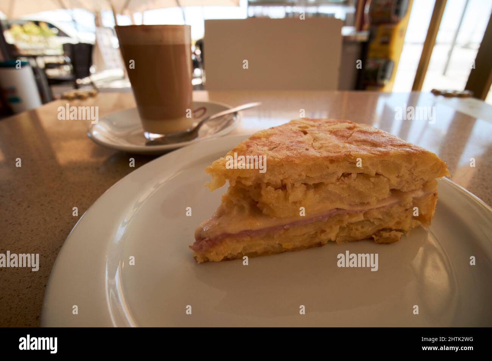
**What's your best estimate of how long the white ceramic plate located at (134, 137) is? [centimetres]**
14.8 cm.

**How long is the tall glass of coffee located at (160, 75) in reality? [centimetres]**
9.6 cm.

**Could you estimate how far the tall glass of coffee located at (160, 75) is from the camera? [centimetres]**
27.0 cm.

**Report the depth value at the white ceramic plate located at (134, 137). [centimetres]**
29.7 cm.

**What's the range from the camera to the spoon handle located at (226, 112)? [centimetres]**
31.6 cm.

